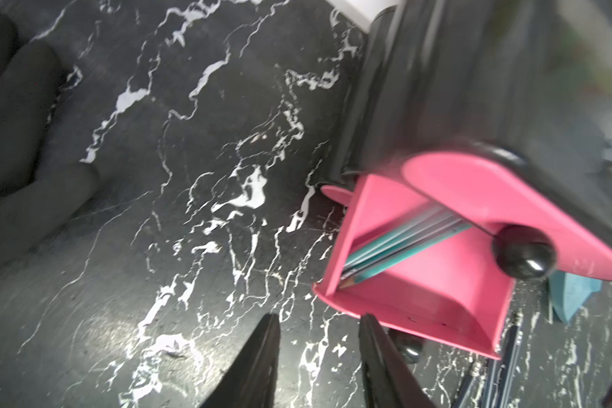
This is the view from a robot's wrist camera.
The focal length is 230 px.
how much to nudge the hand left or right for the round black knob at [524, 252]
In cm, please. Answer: right by 11.7 cm
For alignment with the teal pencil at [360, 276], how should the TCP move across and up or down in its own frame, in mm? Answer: right by 30 mm / down by 44 mm
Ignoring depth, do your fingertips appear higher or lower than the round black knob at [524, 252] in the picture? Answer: lower
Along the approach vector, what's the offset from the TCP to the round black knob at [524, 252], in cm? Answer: 4.3 cm
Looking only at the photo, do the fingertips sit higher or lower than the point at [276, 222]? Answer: lower
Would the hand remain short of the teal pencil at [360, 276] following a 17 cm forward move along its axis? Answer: no
